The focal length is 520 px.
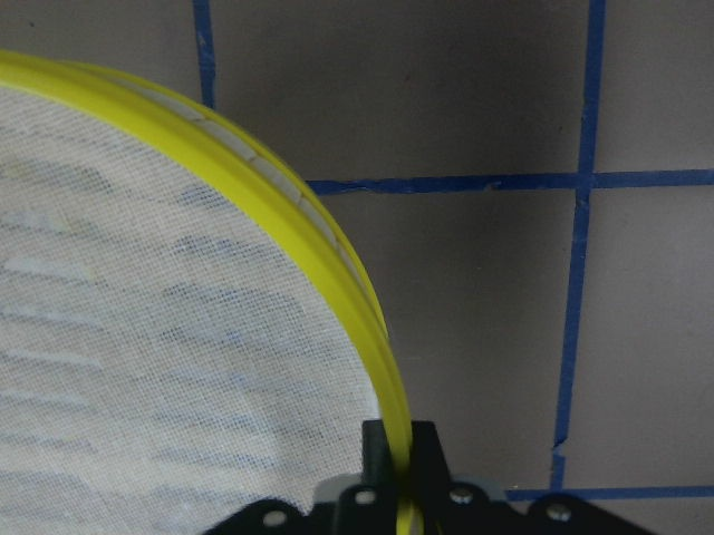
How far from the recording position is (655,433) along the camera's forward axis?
37.7cm

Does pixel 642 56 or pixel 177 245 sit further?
pixel 642 56

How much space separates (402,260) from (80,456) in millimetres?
225

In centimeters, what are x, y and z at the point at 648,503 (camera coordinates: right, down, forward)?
(22.0, 18.0, 39.3)

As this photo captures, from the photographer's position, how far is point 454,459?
0.387m

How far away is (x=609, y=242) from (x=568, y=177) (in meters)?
0.052

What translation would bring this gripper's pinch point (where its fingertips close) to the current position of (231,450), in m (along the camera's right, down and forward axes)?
(-0.054, 0.002, 0.010)

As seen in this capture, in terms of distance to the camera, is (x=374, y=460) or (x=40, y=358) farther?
(x=40, y=358)

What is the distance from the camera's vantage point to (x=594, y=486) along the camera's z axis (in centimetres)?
39.0

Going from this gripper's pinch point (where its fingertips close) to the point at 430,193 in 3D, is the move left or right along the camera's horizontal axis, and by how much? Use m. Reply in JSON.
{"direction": "right", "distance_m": 0.034}

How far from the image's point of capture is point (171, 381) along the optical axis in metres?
0.163

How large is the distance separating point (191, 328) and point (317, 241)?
0.200ft

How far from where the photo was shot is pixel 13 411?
6.53 inches

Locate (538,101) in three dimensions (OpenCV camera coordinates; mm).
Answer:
(110, -102, 319)

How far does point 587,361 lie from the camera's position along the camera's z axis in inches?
14.32

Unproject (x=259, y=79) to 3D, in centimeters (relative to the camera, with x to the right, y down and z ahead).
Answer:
(-6.2, -11.6, 32.0)

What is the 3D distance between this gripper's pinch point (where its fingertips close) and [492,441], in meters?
0.249

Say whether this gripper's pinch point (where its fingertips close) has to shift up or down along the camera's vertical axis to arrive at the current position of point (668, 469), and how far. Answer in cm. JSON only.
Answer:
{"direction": "down", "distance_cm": 9.3}

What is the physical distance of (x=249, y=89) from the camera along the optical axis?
0.321 m

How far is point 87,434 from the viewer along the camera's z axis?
16.8cm

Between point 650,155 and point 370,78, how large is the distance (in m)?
0.182

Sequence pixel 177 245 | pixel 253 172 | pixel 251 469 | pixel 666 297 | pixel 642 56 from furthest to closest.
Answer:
pixel 666 297
pixel 642 56
pixel 251 469
pixel 177 245
pixel 253 172

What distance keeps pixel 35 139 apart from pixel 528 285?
296 mm

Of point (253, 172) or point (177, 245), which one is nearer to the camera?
point (253, 172)

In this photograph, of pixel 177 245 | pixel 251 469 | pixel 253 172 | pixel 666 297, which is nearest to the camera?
pixel 253 172

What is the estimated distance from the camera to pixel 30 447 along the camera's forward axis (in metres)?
0.169
